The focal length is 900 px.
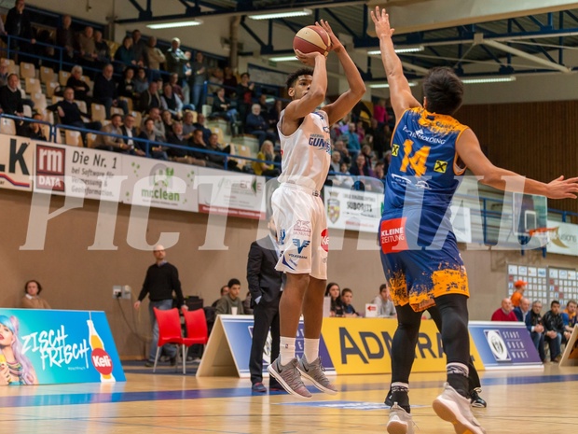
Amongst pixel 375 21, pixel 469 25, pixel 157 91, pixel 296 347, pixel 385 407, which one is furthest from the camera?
pixel 469 25

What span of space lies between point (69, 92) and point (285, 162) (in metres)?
13.1

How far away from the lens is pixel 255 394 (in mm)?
10382

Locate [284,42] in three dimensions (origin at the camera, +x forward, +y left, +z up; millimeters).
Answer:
(30344, 141, 5855)

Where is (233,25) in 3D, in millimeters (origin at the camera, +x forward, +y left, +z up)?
(28764, 1766, 6085)

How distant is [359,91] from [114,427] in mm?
3035

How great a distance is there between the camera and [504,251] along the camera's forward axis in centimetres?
2771

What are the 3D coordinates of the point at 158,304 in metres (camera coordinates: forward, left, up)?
(17.33, 2.51, -1.68)

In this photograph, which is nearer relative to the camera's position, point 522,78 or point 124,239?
point 124,239

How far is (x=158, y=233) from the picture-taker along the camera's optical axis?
19.0m

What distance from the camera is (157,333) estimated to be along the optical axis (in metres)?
17.1

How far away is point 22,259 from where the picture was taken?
55.5 feet

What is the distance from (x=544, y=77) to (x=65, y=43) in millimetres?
19502

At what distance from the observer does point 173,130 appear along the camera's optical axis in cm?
2065

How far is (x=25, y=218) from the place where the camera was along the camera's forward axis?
55.0 feet

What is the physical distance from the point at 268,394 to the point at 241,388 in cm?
91

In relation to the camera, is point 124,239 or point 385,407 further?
point 124,239

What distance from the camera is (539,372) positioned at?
17317 millimetres

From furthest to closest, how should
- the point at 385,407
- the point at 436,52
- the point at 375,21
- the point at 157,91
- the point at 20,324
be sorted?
the point at 436,52 > the point at 157,91 > the point at 20,324 > the point at 385,407 > the point at 375,21

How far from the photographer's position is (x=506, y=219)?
27179 mm

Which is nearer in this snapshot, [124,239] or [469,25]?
[124,239]

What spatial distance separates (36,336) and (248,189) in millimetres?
9324

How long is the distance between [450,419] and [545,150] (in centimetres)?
3008
